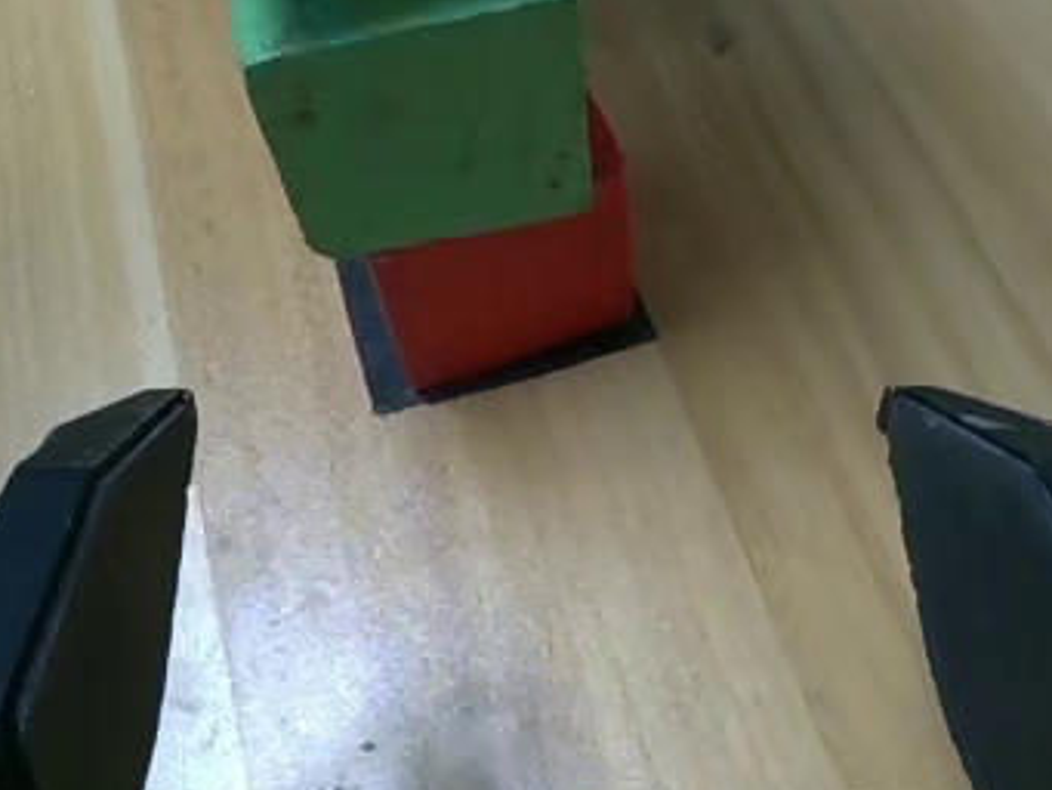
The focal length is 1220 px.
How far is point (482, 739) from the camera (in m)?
0.17
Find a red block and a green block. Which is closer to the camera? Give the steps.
Red block: pixel (473, 307), depth ≈ 19.0 cm
Green block: pixel (405, 29), depth ≈ 14.4 cm
Depths: 14.4 < 19.0
Closer: green block
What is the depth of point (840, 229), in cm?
21.0
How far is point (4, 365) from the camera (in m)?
0.22
